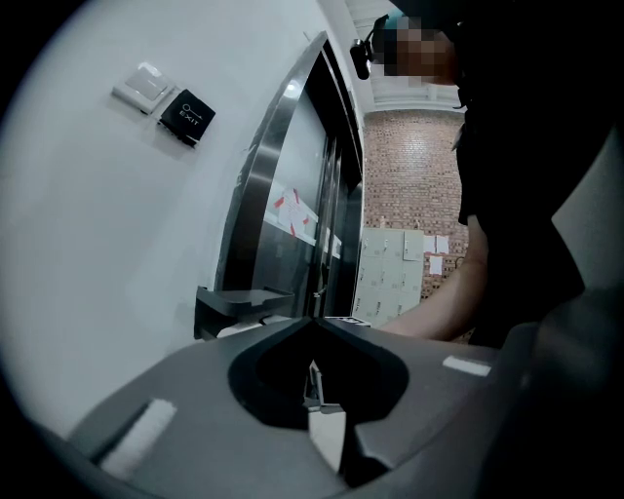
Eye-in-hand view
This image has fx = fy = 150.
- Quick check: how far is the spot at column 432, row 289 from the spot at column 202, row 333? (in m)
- It comes to 2.517 m.
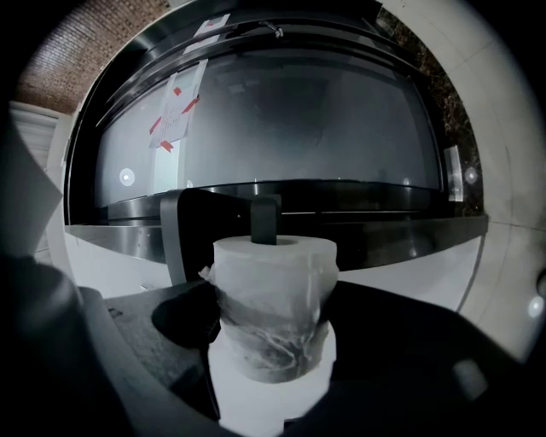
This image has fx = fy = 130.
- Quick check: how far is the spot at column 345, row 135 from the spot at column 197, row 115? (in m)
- It comes to 0.557 m.
